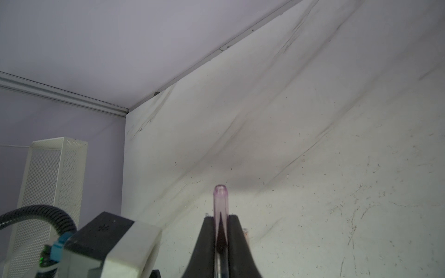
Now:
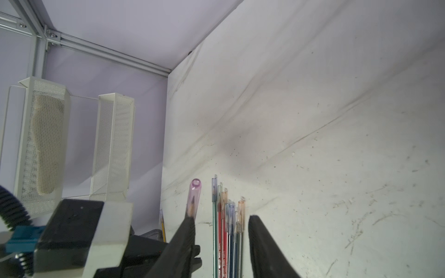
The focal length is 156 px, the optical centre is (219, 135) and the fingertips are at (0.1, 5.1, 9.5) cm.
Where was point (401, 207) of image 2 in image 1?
[374, 199]
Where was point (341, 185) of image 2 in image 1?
[332, 193]
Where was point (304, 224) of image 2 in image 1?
[310, 236]
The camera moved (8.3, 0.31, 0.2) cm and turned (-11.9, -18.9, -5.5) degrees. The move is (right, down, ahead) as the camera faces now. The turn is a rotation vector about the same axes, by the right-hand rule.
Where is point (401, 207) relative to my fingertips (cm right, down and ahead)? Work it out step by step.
Same point in image 1: (374, 199)
Lens distortion: small
Corrected for the turn = (374, 199) rotated by (11.9, 18.9, 5.5) degrees = (494, 210)
Parallax in x = 494 - 401 = 93 px
Pixels from centre = 494 - 219 = 275 px
Depth = (focal length · move right - pixels from centre · move ahead) / parallax = (156 · 8.3 - 275 · 0.2) / 93 = (1294.8 - 55) / 93 = 1239.8 / 93 = 13.3 cm
Right of the camera ≈ 15.6 cm
Down from the camera ≈ 5.7 cm
Offset = (right, down, depth) - fingertips = (15.6, 5.7, 13.3) - (0.1, 5.1, 9.5) = (15.5, 0.6, 3.8) cm
Would the fingertips close on that exact spot? no
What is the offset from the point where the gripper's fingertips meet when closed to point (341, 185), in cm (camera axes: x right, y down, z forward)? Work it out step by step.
Same point in image 1: (332, 193)
Lens distortion: small
Corrected for the turn = (332, 193) rotated by (11.9, 18.9, 5.5) degrees = (417, 189)
Parallax in x = 417 - 341 = 76 px
Pixels from centre = 417 - 219 = 198 px
Depth = (focal length · move right - pixels from centre · move ahead) / parallax = (156 · 8.3 - 198 · 0.2) / 76 = (1294.8 - 39.6) / 76 = 1255.2 / 76 = 16.5 cm
Right of the camera ≈ 13.0 cm
Down from the camera ≈ 4.9 cm
Offset = (right, down, depth) - fingertips = (13.0, 4.9, 16.5) - (0.1, 5.1, 9.5) = (12.9, -0.2, 7.0) cm
Would the fingertips close on that exact spot? no
